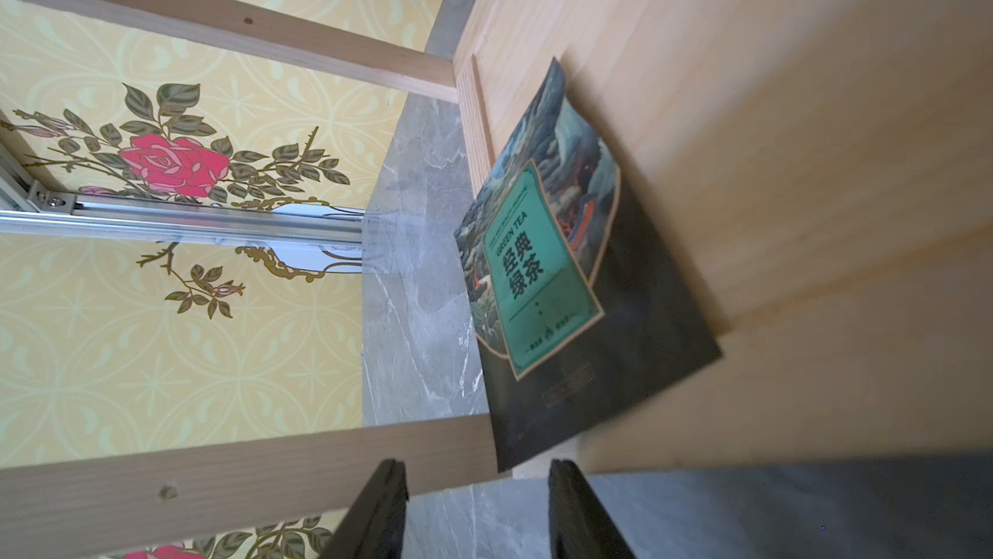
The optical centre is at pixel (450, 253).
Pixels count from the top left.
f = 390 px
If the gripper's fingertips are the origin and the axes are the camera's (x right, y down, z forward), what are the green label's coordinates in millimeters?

(21, -38, 14)

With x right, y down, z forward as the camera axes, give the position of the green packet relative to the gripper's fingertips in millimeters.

(29, -36, 2)

